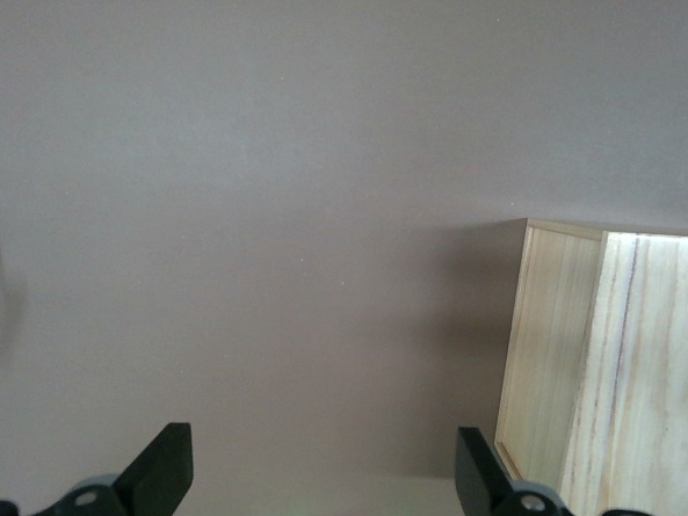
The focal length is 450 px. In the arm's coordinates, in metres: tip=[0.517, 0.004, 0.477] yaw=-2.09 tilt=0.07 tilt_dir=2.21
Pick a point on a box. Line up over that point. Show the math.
Box: at (628, 384)
Spot straight below the gripper: (355, 274)
Error right in the picture ≈ 0.272 m
Error up in the picture ≈ -0.085 m
Picture right, in the arm's axes = (cos(yaw), sin(yaw)) = (cos(-2.09), sin(-2.09)) = (-0.496, -0.868)
Picture up, in the arm's axes = (-sin(yaw), cos(yaw)) = (0.868, -0.496)
Move = error right × picture right + error up × picture up = 0.272 × (-0.496, -0.868) + (-0.085) × (0.868, -0.496) = (-0.209, -0.194) m
Target = tip + move = (0.517, 0.004) + (-0.209, -0.194) = (0.308, -0.190) m
Distance to move = √((-0.209)² + (-0.194)²) = 0.285 m
Lined up before moving (within 0.02 m)? 0.285 ≥ 0.02, so no
